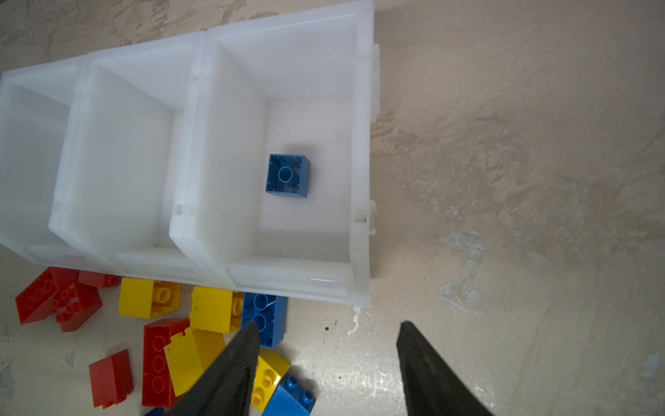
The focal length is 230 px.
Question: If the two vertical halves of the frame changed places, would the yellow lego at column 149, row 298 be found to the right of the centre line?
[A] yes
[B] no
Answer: A

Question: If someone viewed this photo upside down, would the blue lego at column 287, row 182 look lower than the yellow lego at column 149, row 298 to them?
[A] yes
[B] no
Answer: A

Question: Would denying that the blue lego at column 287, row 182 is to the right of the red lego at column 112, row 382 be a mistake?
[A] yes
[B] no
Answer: A

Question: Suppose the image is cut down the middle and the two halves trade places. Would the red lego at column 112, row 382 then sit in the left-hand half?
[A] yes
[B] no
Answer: B

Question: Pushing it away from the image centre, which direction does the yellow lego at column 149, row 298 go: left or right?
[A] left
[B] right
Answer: A

